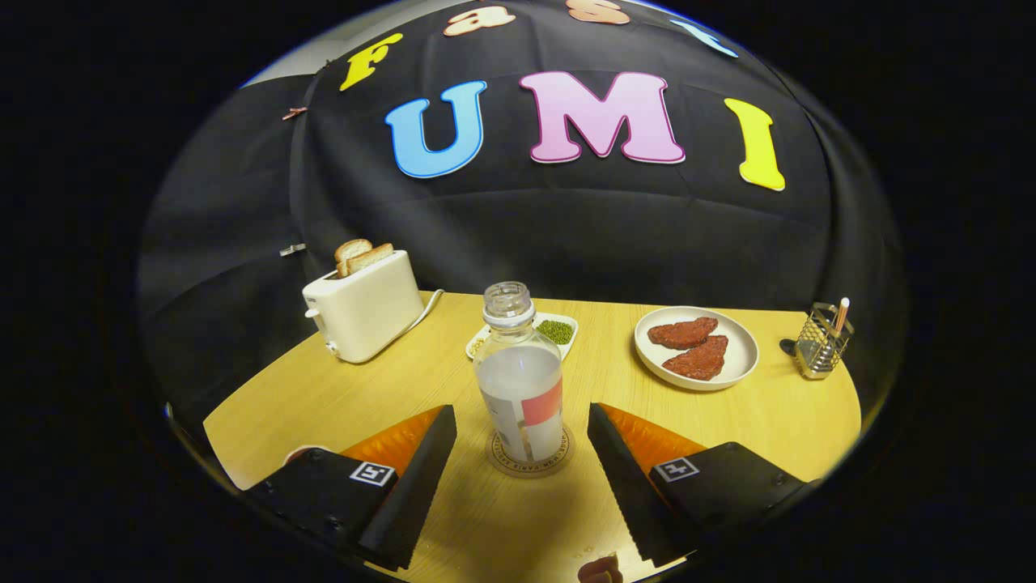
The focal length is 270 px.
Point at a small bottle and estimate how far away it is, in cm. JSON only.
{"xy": [515, 359], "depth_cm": 14.3}
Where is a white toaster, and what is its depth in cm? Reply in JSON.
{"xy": [365, 306], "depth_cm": 39.3}
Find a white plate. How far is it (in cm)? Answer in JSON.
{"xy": [742, 349], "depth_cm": 28.8}
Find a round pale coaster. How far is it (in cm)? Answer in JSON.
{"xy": [515, 468], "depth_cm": 20.6}
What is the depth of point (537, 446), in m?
0.182
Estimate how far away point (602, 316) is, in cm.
43.9
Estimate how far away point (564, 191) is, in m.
0.524
